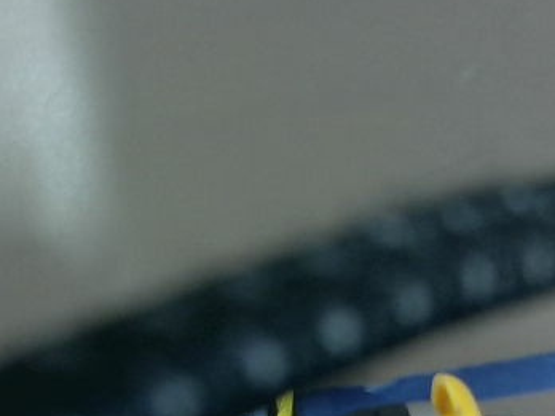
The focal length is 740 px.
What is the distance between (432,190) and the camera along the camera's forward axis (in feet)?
0.530

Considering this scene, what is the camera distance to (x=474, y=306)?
171 millimetres

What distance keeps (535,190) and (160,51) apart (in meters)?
0.086

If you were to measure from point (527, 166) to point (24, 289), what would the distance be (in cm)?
11.2

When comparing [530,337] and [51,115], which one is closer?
[51,115]

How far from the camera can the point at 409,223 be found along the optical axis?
0.163m

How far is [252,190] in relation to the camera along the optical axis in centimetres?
15.7

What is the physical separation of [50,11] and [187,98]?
3.2cm

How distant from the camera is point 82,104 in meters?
0.148

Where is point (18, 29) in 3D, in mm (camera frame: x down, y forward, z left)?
(-35, 142, 51)

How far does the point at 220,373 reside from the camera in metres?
0.160

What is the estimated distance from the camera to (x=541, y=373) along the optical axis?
0.179 meters

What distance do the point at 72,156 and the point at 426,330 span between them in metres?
0.088

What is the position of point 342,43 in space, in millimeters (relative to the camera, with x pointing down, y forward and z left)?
(-33, 149, -13)

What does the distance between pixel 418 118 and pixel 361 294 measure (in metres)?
0.041

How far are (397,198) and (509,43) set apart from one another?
3.9cm

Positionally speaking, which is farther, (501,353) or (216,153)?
(501,353)

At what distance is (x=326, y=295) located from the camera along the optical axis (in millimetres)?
165

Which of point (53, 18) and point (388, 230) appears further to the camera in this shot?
point (388, 230)

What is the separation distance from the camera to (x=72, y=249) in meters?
0.157

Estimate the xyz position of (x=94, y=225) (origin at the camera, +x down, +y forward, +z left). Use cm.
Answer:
(0.4, 15.6, 3.9)
